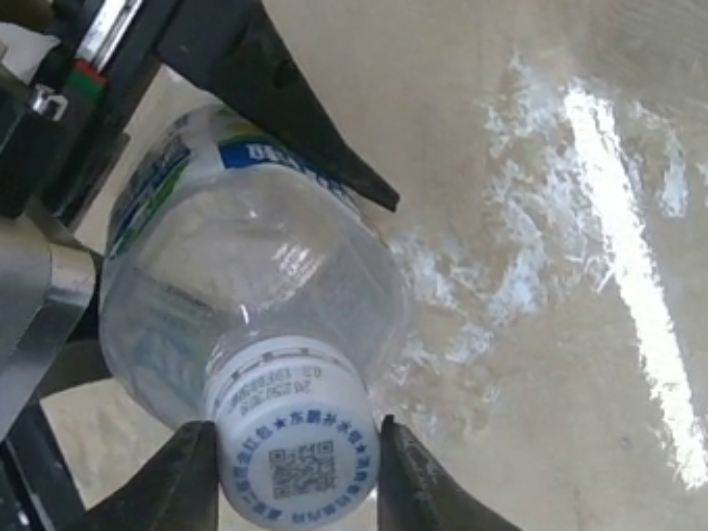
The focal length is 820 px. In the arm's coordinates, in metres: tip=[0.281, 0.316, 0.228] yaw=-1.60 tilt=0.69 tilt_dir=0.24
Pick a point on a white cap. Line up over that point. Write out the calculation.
White cap: at (286, 402)
Where the gripper would land: (298, 435)
Error right in the image: about 0.002 m
Error up in the image: about 0.010 m
Image right, in the arm's axes = (cos(yaw), sin(yaw)) = (cos(-1.60), sin(-1.60)) = (-0.029, -1.000)
Image up, in the arm's axes = (-sin(yaw), cos(yaw)) = (1.000, -0.029)
Move = error right * image right + error up * image up = 0.002 * (-0.029, -1.000) + 0.010 * (1.000, -0.029) = (0.010, -0.002) m
New position = tip + move = (0.281, 0.316) + (0.010, -0.002) = (0.291, 0.314) m
Distance to move = sqrt(0.010^2 + (-0.002)^2) = 0.010 m
Lined up to begin with (within 0.02 m)? 0.010 < 0.02, so yes
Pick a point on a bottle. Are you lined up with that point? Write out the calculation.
Bottle: at (255, 305)
Where the gripper would land: (298, 435)
Error right in the image: about -0.016 m
Error up in the image: about 0.019 m
Image right, in the arm's axes = (cos(yaw), sin(yaw)) = (cos(-1.60), sin(-1.60)) = (-0.029, -1.000)
Image up, in the arm's axes = (-sin(yaw), cos(yaw)) = (1.000, -0.029)
Move = error right * image right + error up * image up = -0.016 * (-0.029, -1.000) + 0.019 * (1.000, -0.029) = (0.019, 0.015) m
New position = tip + move = (0.281, 0.316) + (0.019, 0.015) = (0.300, 0.331) m
Distance to move = sqrt(0.019^2 + 0.015^2) = 0.024 m
Lined up (within 0.02 m)? 0.024 >= 0.02, so no
